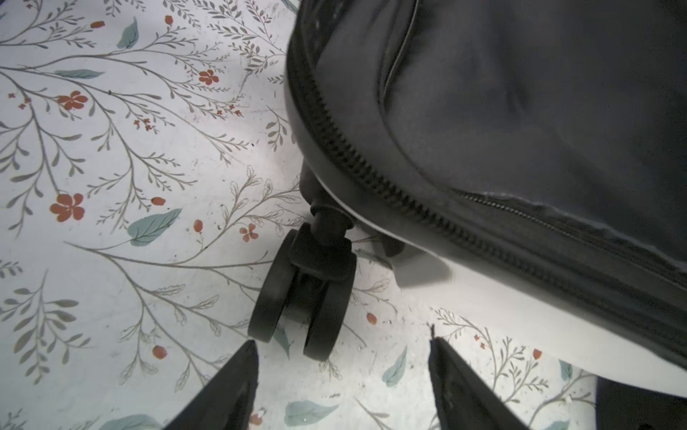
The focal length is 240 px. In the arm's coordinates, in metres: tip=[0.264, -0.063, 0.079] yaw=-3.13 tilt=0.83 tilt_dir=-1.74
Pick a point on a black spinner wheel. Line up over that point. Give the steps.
Black spinner wheel: at (308, 297)
Spot straight below the gripper: (331, 344)
Error right in the picture: about -0.012 m
Error up in the picture: about 0.021 m
Picture right, in the arm's axes = (cos(yaw), sin(yaw)) = (cos(-3.13), sin(-3.13)) = (-1.000, -0.012)
Picture up, in the arm's axes = (-sin(yaw), cos(yaw)) = (0.012, -1.000)
Move = error right * picture right + error up * picture up = -0.012 * (-1.000, -0.012) + 0.021 * (0.012, -1.000) = (0.012, -0.021) m
Target = tip + move = (0.264, -0.063) + (0.012, -0.021) = (0.276, -0.084) m
Distance to move = sqrt(0.012^2 + (-0.021)^2) = 0.024 m
Lined up before moving (within 0.02 m)? 0.024 >= 0.02, so no
